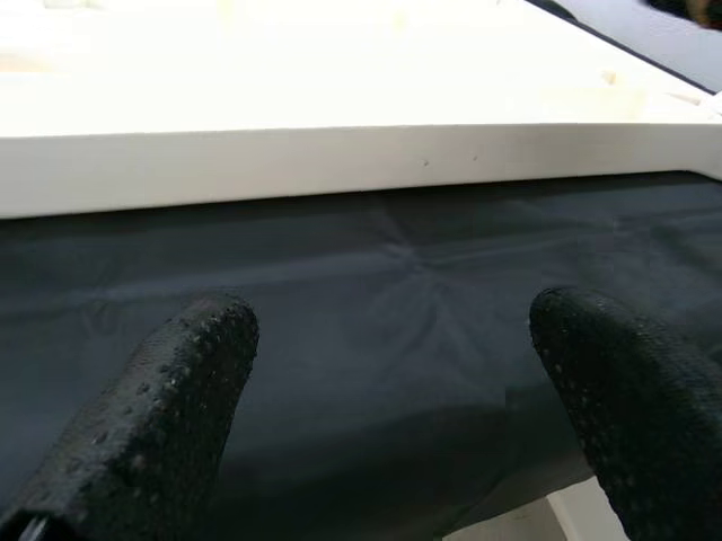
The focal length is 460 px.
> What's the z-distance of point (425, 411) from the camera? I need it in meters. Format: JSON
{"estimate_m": 0.153}
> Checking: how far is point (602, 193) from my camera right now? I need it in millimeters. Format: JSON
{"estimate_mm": 285}
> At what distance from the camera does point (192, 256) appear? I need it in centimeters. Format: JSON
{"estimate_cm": 18.4}
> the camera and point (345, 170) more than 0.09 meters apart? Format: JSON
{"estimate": true}
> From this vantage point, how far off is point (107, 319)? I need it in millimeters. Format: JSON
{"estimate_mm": 155}
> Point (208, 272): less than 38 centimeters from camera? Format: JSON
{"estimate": true}
